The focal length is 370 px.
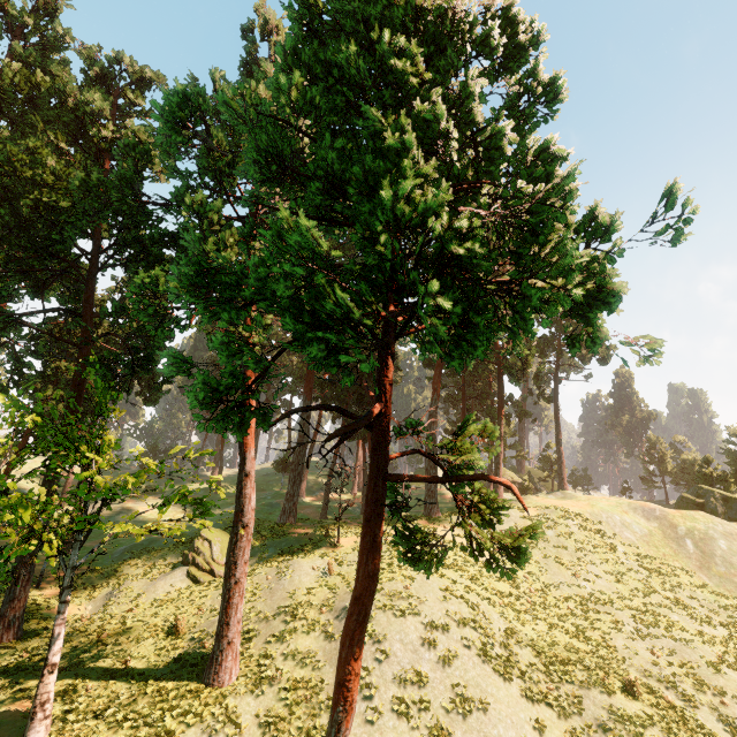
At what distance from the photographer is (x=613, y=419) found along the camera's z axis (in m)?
76.9

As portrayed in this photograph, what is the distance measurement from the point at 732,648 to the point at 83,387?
131ft

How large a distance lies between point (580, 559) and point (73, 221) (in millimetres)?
37089

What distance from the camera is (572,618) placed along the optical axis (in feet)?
71.3

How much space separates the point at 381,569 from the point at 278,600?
567cm

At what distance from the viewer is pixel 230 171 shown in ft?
53.4

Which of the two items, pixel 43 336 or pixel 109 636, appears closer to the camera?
pixel 109 636

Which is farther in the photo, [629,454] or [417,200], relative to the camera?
[629,454]

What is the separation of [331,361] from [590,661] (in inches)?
918

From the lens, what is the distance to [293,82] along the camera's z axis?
5.77 meters

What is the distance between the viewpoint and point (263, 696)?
13852 mm

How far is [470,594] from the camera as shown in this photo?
65.4 ft

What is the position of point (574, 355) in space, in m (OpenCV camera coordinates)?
(3.98, -0.26, 7.13)

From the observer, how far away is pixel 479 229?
15.3 ft

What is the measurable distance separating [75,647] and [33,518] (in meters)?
10.9

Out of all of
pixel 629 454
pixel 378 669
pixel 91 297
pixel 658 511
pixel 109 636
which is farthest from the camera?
pixel 629 454

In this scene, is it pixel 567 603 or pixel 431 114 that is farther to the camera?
pixel 567 603

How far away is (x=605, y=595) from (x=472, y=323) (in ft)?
89.8

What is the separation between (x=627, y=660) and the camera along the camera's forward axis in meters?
19.0

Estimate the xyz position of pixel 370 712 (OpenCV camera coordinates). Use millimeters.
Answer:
(63, 12564, 13469)

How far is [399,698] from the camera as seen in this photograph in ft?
46.2

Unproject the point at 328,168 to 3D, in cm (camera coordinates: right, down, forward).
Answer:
(-69, -348, 642)

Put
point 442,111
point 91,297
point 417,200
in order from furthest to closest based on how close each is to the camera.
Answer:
point 91,297 > point 442,111 > point 417,200
